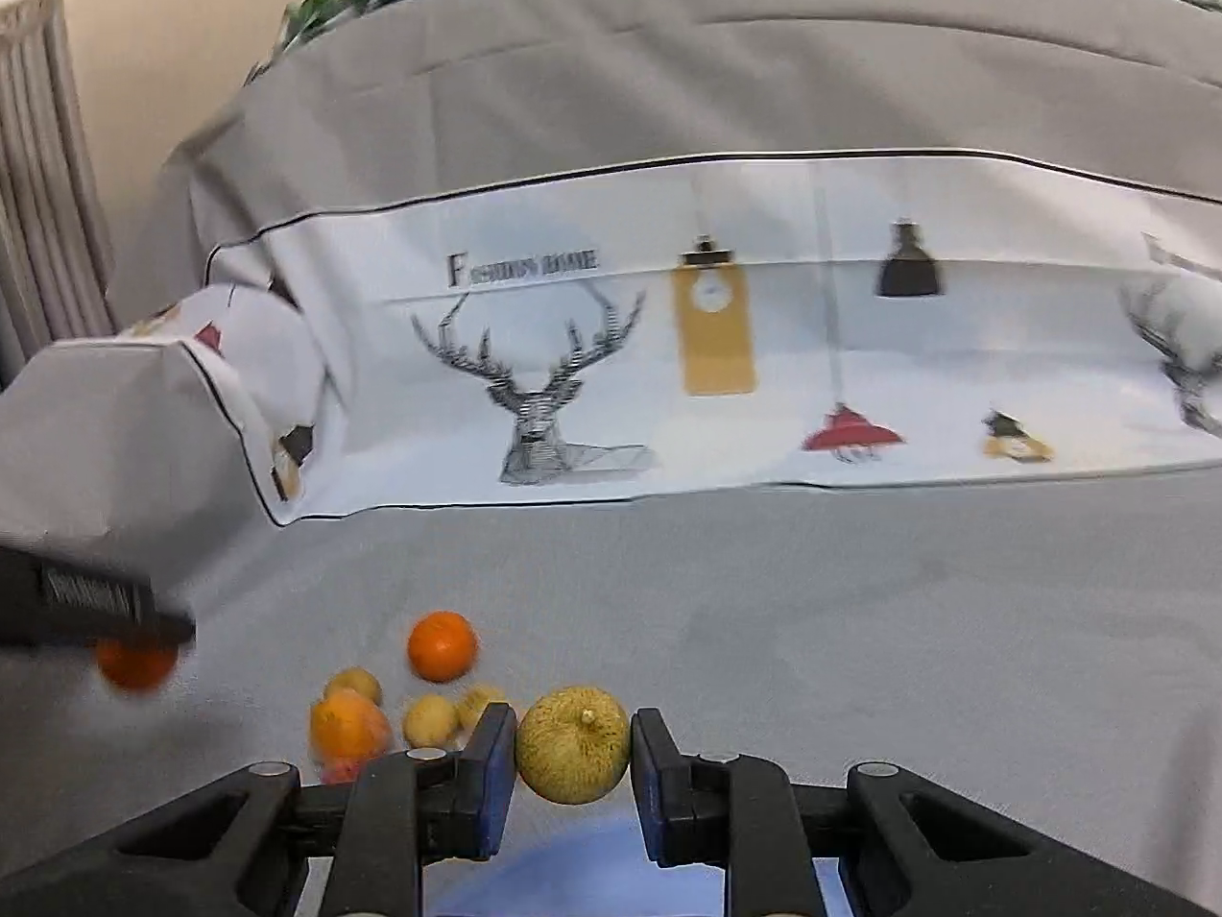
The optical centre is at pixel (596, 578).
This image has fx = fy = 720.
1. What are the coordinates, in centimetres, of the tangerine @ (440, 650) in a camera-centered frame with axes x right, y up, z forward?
-7.1, -4.9, 36.9
